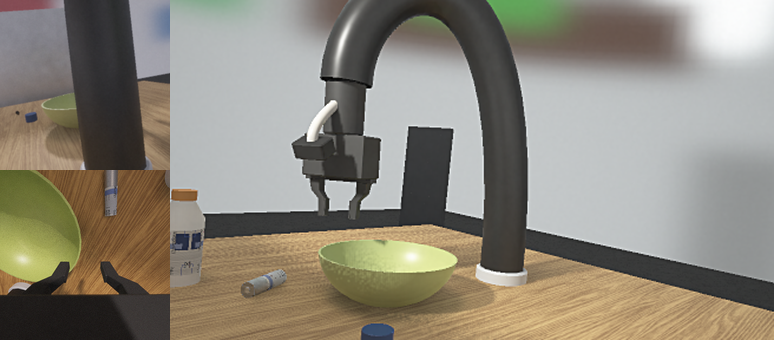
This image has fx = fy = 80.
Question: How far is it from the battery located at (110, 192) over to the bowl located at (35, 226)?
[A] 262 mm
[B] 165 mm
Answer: [B]

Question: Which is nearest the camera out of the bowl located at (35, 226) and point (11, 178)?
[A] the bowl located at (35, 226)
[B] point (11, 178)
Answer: [B]

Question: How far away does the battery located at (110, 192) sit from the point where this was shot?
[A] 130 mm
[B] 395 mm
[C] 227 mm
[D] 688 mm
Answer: [A]

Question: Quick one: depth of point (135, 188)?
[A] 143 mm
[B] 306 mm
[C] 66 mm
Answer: [A]

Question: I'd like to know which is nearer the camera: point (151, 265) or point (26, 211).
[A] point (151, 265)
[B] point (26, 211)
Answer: [B]

